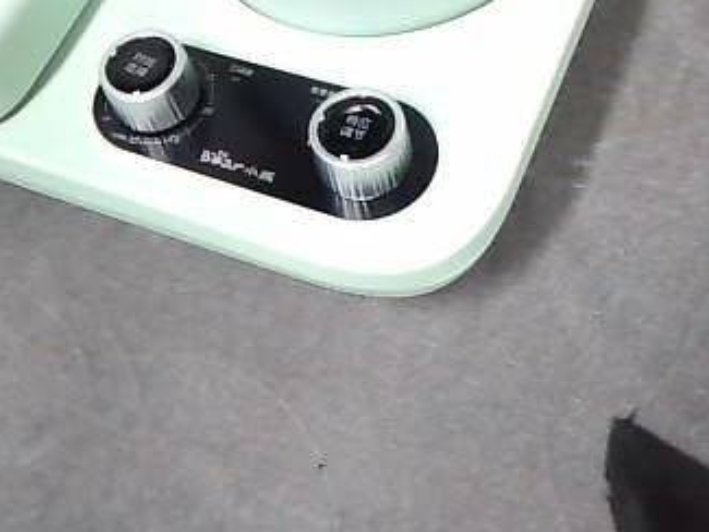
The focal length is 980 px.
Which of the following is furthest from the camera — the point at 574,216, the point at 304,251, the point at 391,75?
the point at 574,216

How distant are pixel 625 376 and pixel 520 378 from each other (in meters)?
0.036

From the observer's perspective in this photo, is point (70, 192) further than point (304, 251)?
Yes

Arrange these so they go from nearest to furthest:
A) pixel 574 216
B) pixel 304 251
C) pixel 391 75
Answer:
pixel 304 251 → pixel 391 75 → pixel 574 216

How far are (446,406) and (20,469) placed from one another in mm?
162

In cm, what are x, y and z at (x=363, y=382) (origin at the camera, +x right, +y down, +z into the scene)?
(0.3, 4.3, 36.9)

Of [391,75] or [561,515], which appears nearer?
[561,515]

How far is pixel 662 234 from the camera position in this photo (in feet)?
1.249

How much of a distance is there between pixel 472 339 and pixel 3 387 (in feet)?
0.607

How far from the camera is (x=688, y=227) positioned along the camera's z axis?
381 millimetres

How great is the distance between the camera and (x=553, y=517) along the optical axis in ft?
1.112

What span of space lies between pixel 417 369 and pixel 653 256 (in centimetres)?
9.8

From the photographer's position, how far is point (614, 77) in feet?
1.361

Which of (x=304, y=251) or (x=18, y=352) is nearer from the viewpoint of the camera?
(x=304, y=251)

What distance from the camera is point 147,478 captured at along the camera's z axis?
0.362 meters

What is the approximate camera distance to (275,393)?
37.1cm

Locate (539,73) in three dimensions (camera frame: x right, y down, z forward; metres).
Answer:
(0.066, -0.069, 0.354)

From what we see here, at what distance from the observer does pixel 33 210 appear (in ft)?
1.391

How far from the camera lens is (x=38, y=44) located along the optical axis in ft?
1.226

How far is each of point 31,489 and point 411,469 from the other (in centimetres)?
14.2

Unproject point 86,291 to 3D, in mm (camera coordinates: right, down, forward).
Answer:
(-111, 10, 402)

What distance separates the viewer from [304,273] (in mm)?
349

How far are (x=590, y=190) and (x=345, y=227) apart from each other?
0.112m
